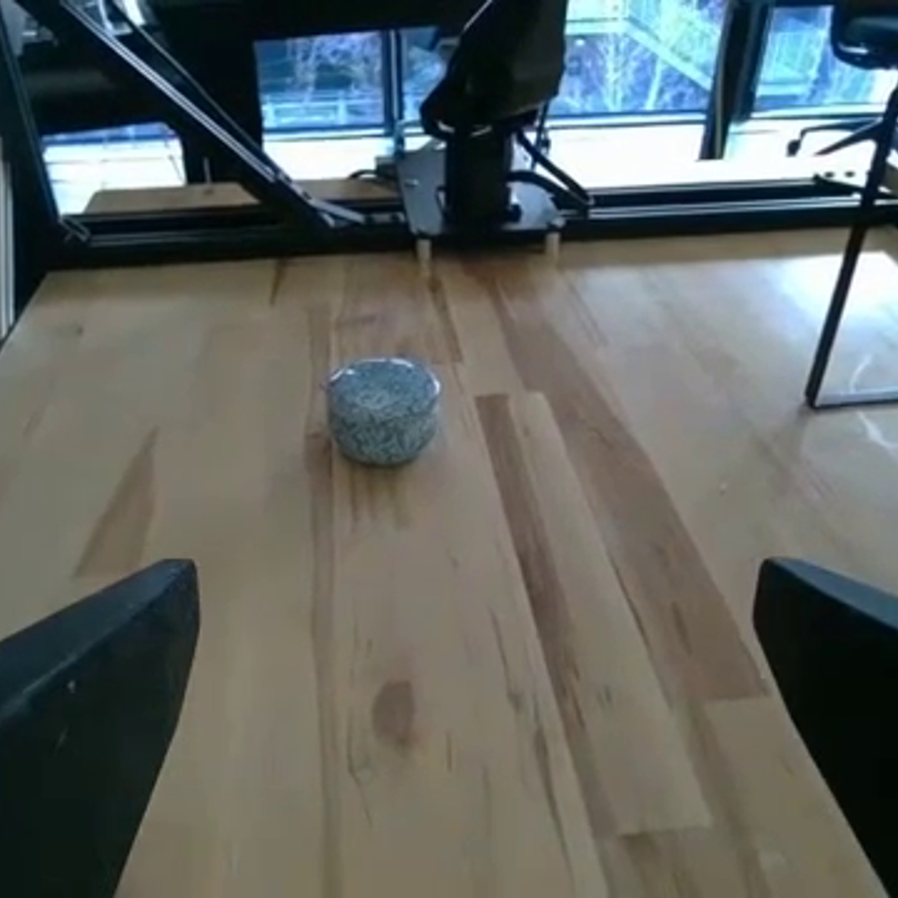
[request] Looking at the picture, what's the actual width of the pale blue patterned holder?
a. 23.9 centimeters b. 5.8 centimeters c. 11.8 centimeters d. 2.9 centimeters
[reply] b
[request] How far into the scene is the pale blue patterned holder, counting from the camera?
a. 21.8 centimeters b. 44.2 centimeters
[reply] b
